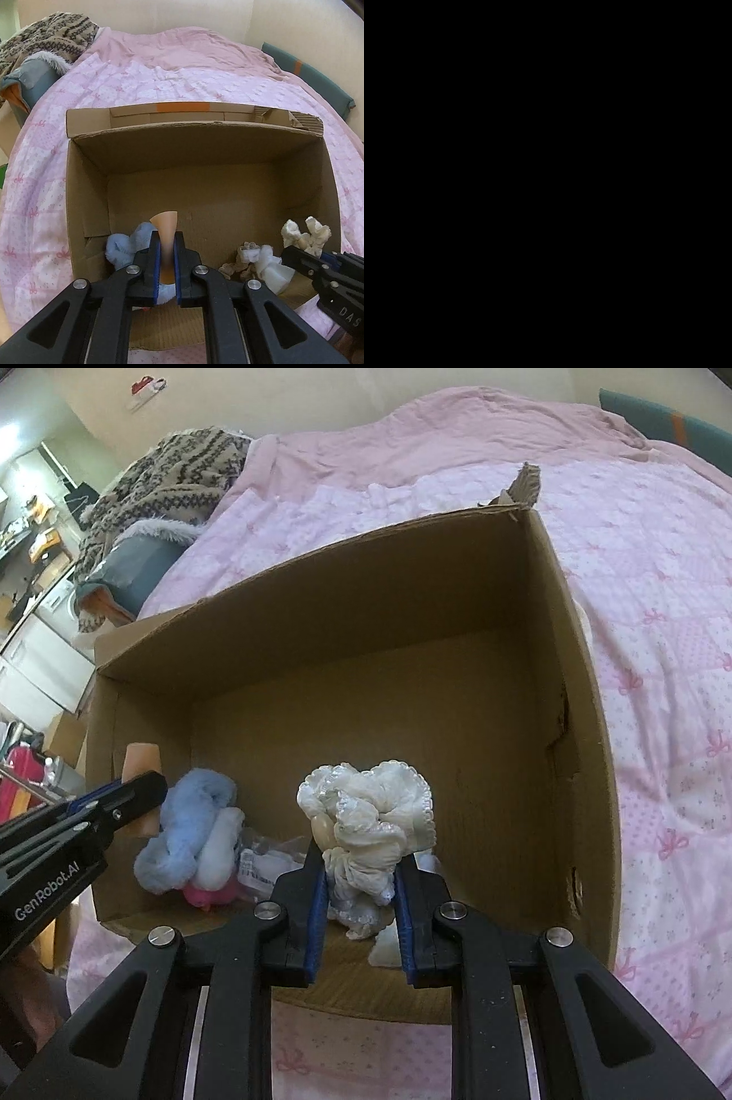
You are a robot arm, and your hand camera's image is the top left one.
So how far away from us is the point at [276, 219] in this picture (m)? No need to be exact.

The estimated depth of the point at [276, 219] from the camera is 0.23 m.

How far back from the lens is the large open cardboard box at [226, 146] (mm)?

The camera is separated from the large open cardboard box at [226, 146] by 181 mm.

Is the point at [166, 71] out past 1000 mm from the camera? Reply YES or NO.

NO

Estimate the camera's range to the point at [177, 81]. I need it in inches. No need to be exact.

The z-distance from the camera to the point at [177, 81] is 23 in.

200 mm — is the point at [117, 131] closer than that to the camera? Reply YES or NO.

YES

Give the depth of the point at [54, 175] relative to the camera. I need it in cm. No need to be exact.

The z-distance from the camera to the point at [54, 175] is 25 cm.

